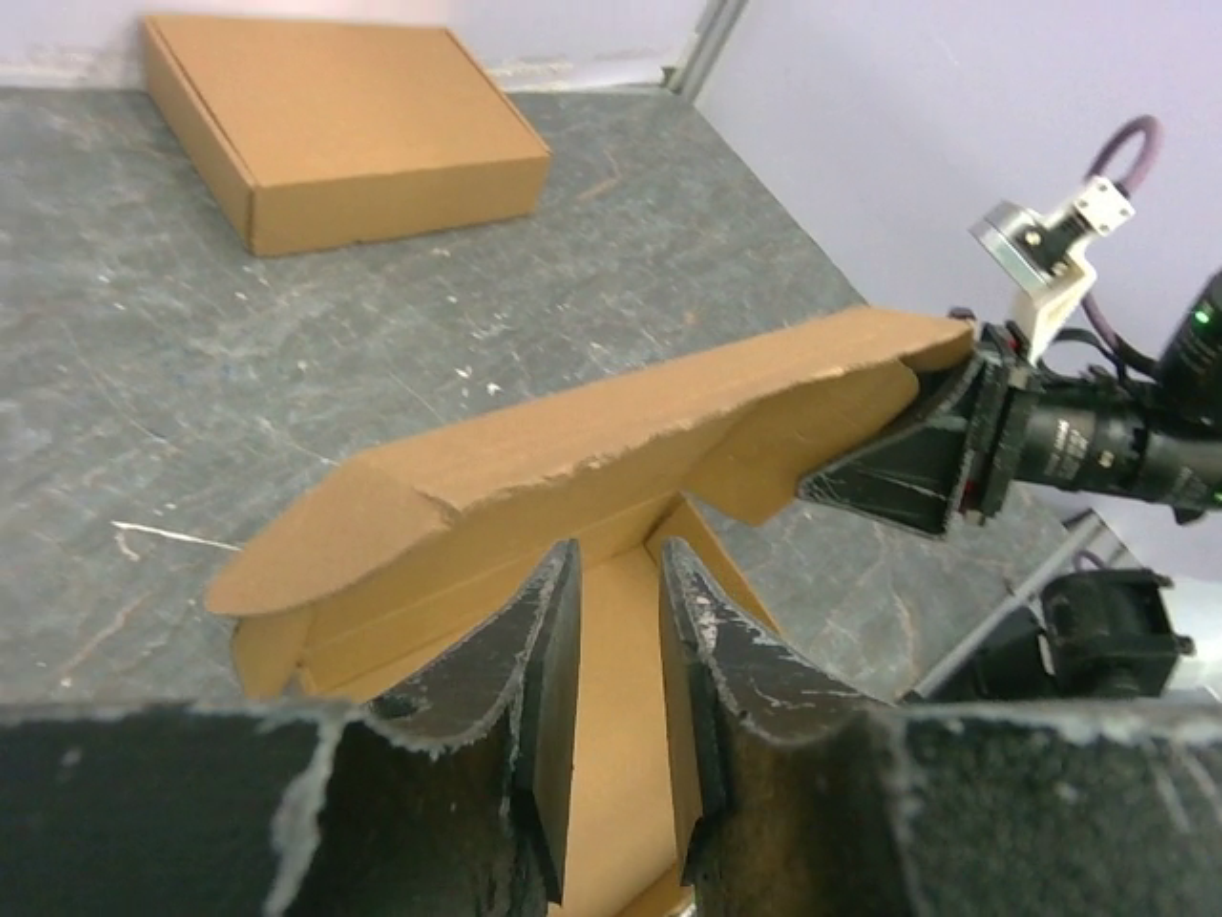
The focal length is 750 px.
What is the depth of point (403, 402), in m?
0.52
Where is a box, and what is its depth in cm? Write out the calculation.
Location: (333, 134)
Edge pixels: (176, 134), (535, 134)
Size in the image = 535 - 176 = 359 px
Real size ~ 27.8 cm
Distance = focal length * real size / size in the image = 750 * 27.8 / 359 = 58.1 cm
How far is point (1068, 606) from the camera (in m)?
0.50
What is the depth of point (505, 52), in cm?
77.6
